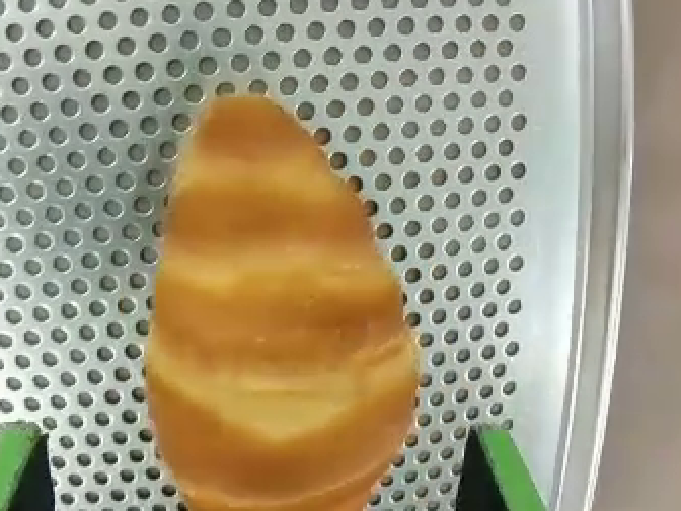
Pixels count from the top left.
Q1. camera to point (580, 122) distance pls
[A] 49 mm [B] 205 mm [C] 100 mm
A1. B

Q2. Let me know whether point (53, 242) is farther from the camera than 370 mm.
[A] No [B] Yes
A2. A

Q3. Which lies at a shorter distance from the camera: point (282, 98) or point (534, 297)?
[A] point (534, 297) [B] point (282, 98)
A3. B

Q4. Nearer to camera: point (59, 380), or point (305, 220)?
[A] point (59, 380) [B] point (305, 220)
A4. B

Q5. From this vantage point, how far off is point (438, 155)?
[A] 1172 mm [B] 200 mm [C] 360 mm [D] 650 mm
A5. B

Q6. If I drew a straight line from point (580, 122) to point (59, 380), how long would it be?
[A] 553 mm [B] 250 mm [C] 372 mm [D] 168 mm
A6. D

